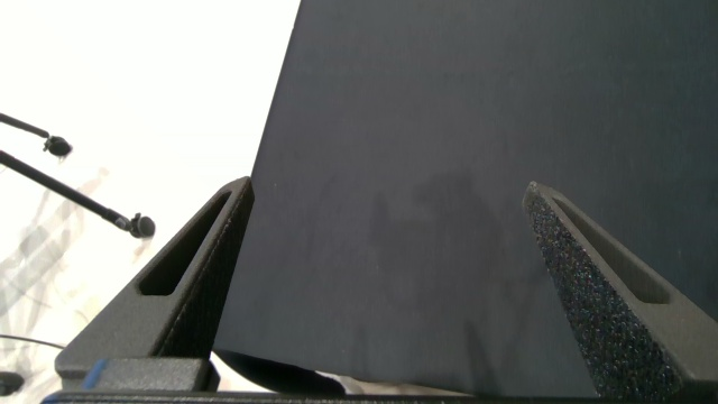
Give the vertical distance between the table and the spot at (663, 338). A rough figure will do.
Roughly 279 millimetres
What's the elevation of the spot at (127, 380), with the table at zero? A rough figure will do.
Roughly 306 millimetres
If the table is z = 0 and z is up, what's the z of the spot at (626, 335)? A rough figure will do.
Roughly 271 millimetres
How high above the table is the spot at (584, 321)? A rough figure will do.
Roughly 257 millimetres
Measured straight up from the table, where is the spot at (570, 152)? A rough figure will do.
Roughly 0 millimetres
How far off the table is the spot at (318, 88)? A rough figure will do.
Roughly 0 millimetres
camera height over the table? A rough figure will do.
Roughly 363 millimetres
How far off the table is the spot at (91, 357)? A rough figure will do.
Roughly 305 millimetres
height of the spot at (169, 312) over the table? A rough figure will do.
Roughly 297 millimetres
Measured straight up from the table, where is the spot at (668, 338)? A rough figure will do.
Roughly 278 millimetres
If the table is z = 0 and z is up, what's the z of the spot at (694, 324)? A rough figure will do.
Roughly 274 millimetres
